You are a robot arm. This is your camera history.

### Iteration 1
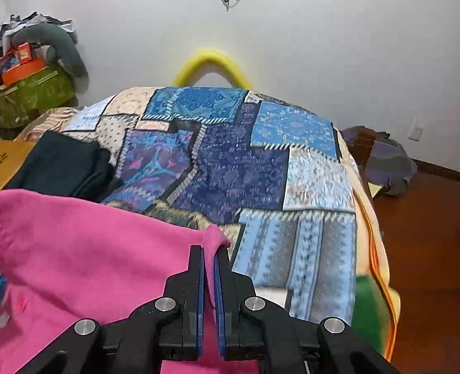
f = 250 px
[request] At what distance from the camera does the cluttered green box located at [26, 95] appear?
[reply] About 107.1 centimeters
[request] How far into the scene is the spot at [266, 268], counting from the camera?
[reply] About 34.6 centimeters
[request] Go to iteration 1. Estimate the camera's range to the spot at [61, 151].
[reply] About 43.4 centimeters

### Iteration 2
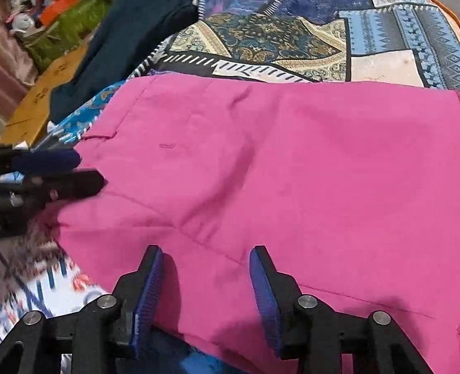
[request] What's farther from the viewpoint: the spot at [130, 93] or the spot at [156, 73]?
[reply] The spot at [156, 73]

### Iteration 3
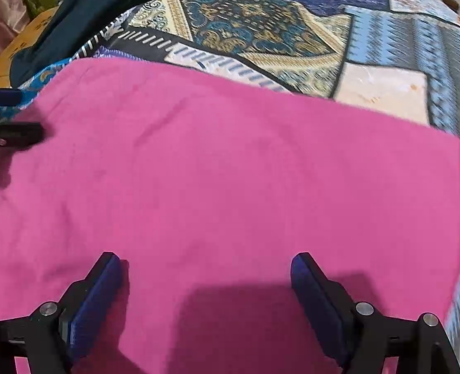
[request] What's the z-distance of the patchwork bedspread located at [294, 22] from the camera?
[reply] About 26.2 centimeters
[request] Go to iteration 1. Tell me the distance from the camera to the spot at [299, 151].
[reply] About 47.4 centimeters
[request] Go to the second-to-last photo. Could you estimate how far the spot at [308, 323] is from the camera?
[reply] About 6.8 centimeters
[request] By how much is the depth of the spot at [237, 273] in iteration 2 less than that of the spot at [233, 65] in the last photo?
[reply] 9.9 centimeters
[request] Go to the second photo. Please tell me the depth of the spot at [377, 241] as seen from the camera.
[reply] About 11.5 centimeters
